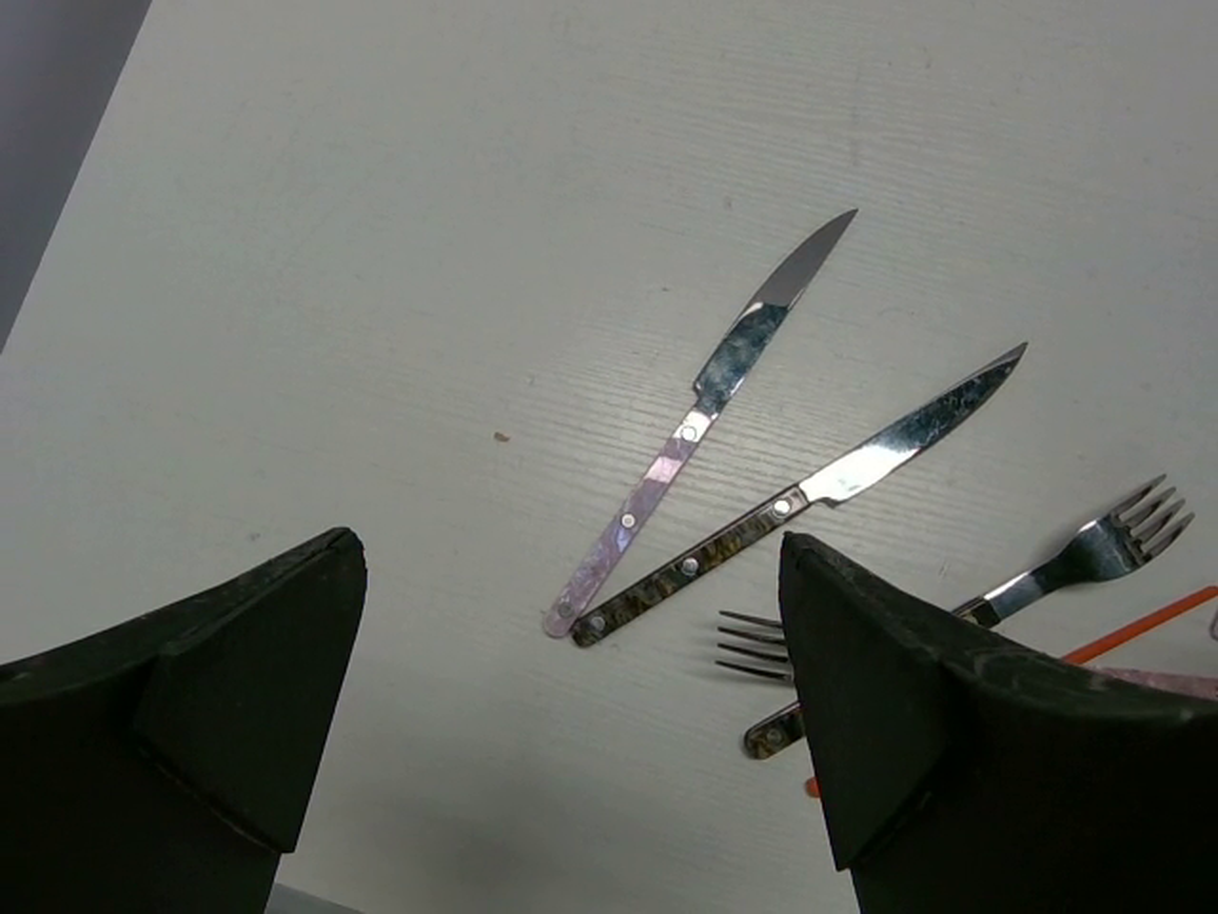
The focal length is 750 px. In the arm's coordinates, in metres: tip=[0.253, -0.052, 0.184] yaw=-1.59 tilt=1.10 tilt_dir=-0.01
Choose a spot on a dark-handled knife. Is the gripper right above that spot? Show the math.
Dark-handled knife: pixel (885, 452)
Where the gripper would land: (592, 589)
Offset right in the image: about 0.126 m
Offset up in the image: about 0.059 m
Image right, in the arm's axes = (cos(yaw), sin(yaw)) = (cos(-1.59), sin(-1.59)) = (-0.019, -1.000)
Image up, in the arm's axes = (-sin(yaw), cos(yaw)) = (1.000, -0.019)
Move = offset right * image right + offset up * image up = 0.126 * (-0.019, -1.000) + 0.059 * (1.000, -0.019) = (0.057, -0.127) m
Goal = tip + move = (0.253, -0.052) + (0.057, -0.127) = (0.310, -0.179) m
Distance to move = sqrt(0.057^2 + (-0.127)^2) = 0.139 m
Lined up (within 0.02 m)? 0.139 >= 0.02, so no
